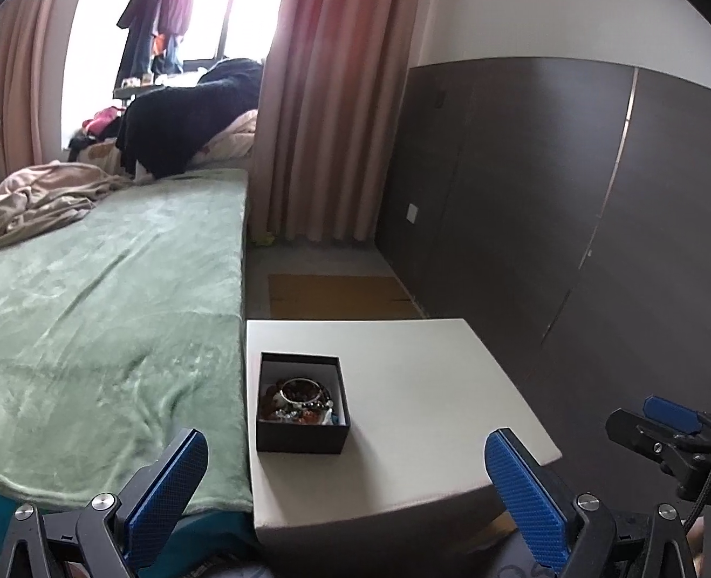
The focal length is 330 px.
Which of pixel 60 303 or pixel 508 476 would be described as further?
pixel 60 303

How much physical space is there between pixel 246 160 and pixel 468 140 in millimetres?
1161

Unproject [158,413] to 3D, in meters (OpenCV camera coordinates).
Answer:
(-0.253, 0.151, 0.349)

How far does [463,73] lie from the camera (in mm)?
1191

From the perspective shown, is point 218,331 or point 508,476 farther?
point 218,331

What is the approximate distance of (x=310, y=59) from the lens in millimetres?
1400

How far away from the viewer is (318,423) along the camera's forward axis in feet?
1.171

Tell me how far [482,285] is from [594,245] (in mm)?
490

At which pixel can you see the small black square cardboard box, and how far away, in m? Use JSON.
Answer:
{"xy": [301, 410], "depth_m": 0.370}

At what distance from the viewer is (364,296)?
5.211ft

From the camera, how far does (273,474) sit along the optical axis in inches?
12.55

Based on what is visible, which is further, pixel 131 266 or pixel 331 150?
pixel 331 150

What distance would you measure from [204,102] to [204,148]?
10.87 inches

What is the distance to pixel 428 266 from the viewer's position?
151.4 centimetres

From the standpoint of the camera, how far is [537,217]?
890 millimetres

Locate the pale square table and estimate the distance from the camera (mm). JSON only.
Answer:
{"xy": [428, 390], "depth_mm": 487}

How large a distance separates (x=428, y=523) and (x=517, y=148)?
1084 millimetres

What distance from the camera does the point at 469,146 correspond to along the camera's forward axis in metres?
1.204

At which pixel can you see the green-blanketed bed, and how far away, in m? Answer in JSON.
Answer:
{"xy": [72, 336], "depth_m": 0.420}

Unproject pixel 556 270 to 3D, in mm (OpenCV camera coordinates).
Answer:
(566, -68, 814)
